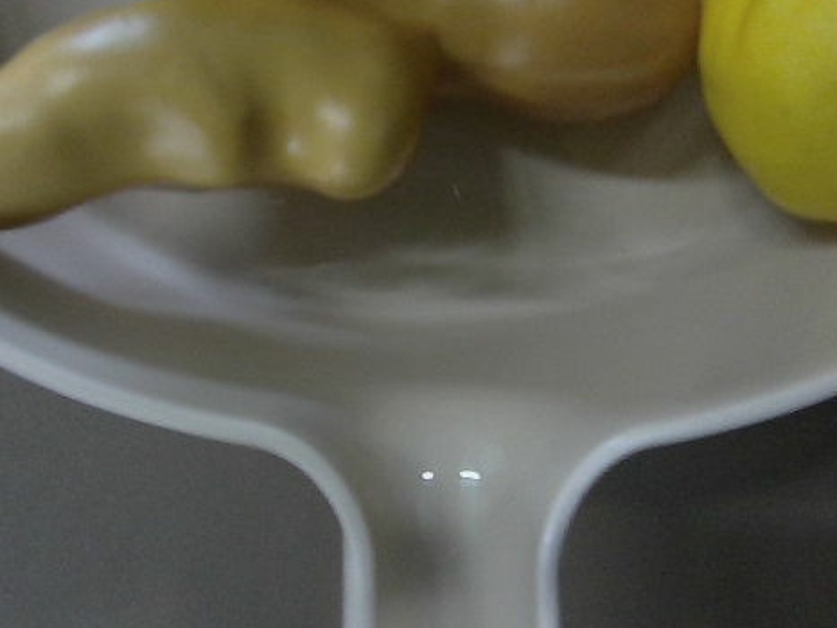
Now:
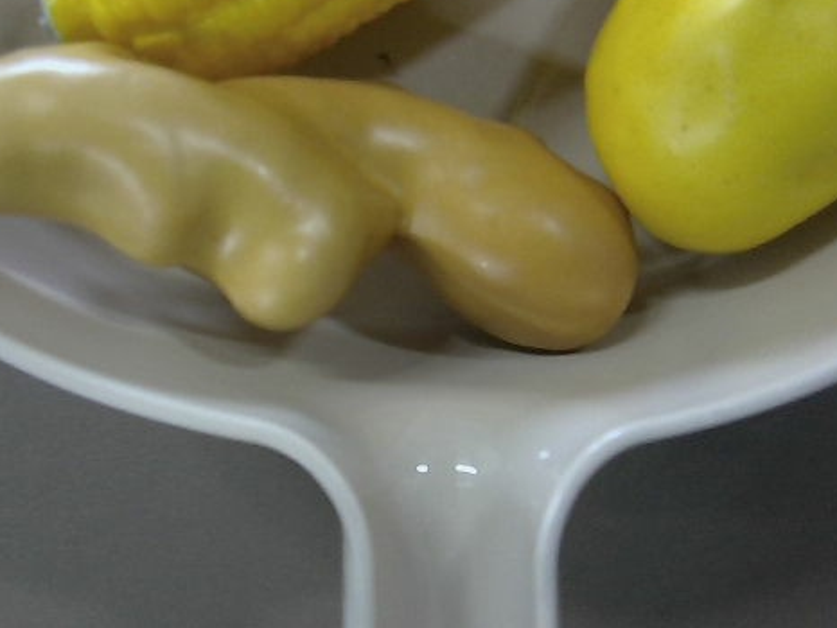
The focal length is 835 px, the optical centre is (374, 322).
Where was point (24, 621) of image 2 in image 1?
[25, 404]
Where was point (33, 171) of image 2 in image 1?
moved
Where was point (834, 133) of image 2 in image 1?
out of view
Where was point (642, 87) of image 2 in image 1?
out of view
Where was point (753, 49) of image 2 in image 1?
out of view
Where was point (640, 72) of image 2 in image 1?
out of view
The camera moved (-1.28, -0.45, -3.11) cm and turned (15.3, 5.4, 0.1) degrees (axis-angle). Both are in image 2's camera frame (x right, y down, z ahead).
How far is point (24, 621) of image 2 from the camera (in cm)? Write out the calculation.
Match in image 1: (25, 404)
Lens distortion: small
With the camera's turn undone = (25, 404) rotated by (-15.3, -5.4, -0.1) degrees = (-99, 652)
Parallax in x = -99 − 24 = -123 px
Pixels from centre = -99 − 374 = -473 px
Depth = (focal length × move right − pixels from centre × move ahead) / parallax = (835 × (-1.28) − (-473) × (-3.11)) / (-123) = (-1068.8 − 1471.03) / (-123) = -2539.83 / (-123) = 20.6 cm
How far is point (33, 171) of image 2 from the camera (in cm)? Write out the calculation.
Match in image 1: it moved, so can't triangulate
Depth ≈ 12.2 cm
